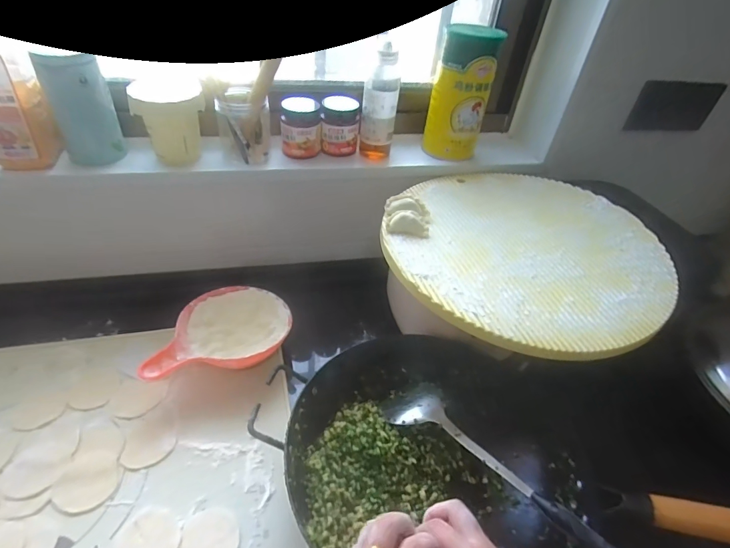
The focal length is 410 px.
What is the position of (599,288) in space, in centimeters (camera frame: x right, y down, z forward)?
(30.6, 1.9, 54.9)

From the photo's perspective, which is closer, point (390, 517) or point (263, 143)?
point (390, 517)

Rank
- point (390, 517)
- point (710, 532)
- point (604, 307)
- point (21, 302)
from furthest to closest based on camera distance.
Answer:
1. point (21, 302)
2. point (604, 307)
3. point (710, 532)
4. point (390, 517)

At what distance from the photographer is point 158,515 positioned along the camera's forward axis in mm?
475

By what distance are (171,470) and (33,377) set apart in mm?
284

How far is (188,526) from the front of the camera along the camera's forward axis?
1.541 feet

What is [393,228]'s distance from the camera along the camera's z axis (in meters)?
0.60

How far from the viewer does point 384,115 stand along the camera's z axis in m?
0.69

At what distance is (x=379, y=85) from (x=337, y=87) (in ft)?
0.38

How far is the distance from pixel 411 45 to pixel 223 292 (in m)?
0.64

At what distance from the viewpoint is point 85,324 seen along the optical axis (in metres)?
1.11

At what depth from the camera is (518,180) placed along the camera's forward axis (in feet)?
2.45

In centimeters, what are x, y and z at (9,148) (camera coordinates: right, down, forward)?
(-52.2, -18.4, 58.6)

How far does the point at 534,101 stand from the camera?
0.79 m

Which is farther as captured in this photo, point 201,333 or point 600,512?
point 201,333

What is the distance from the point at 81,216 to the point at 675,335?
97.9cm

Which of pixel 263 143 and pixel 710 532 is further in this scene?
pixel 263 143

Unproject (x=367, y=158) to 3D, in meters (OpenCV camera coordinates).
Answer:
(0.003, -0.214, 0.759)

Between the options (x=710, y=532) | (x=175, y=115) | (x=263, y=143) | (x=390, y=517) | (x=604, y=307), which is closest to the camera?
(x=390, y=517)

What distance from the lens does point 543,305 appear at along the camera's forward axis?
519 millimetres

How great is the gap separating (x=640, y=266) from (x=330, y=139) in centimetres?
51.1

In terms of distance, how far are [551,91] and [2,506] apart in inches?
39.58

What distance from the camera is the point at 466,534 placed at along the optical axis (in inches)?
13.51
